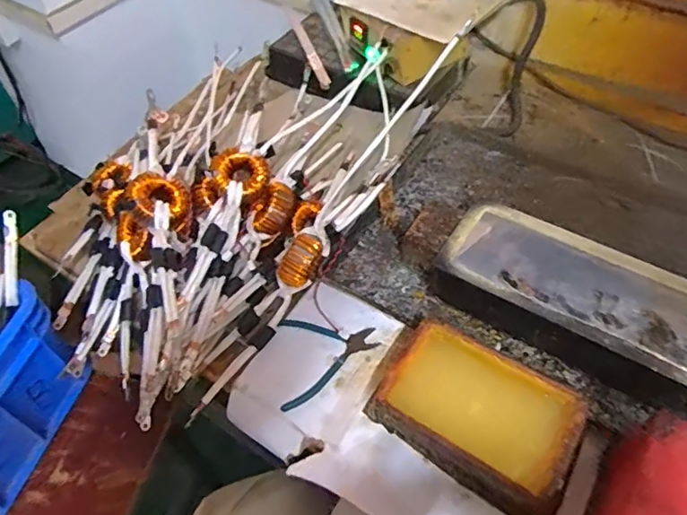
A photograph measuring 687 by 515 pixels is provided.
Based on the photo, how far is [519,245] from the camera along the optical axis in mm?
690

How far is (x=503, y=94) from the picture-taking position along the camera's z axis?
1030mm

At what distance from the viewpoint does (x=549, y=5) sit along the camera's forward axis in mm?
949

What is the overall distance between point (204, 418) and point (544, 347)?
2.117 ft

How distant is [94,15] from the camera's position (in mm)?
1350

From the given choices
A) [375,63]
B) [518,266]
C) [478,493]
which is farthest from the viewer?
[375,63]

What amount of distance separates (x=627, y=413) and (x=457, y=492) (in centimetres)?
23.3

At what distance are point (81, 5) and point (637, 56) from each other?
126.9cm

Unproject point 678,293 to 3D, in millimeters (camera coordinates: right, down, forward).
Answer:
(400, 43, 636)

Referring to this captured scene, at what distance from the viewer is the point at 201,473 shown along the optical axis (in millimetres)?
1009

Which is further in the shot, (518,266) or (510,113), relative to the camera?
(510,113)

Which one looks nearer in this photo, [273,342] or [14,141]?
[273,342]

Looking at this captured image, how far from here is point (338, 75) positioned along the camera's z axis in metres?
1.01

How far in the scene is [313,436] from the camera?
63.2cm

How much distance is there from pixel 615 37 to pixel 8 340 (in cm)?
105.5

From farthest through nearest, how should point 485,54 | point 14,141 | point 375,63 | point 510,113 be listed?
1. point 14,141
2. point 485,54
3. point 510,113
4. point 375,63

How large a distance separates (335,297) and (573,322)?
1.022ft

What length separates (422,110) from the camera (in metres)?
0.91

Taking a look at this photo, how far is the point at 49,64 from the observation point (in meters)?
1.46

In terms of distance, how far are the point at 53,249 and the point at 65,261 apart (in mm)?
103

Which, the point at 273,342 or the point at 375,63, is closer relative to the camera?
the point at 273,342

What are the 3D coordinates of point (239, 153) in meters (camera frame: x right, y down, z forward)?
(-0.147, -0.145, 0.747)

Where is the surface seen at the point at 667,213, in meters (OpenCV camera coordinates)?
(0.504, -0.068, 0.828)
